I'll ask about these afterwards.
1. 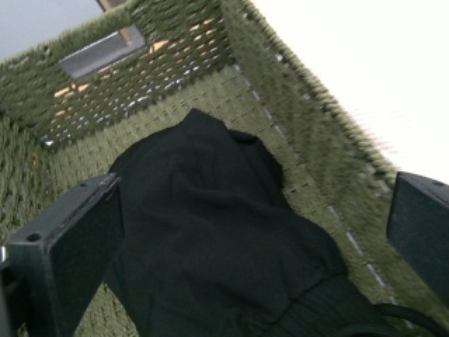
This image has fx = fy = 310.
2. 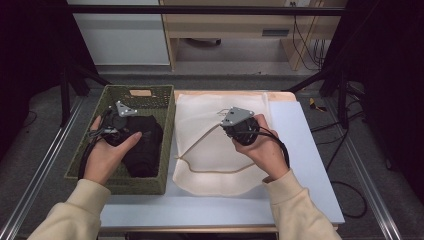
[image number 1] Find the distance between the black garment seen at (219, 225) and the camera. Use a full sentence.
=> The black garment seen at (219, 225) appears at a camera distance of 20.5 cm.
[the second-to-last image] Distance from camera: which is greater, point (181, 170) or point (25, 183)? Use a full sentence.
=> When point (181, 170) and point (25, 183) are compared by camera distance, the farther is point (25, 183).
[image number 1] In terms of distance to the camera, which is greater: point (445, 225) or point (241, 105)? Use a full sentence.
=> Of point (445, 225) and point (241, 105), the camera is farther from point (241, 105).
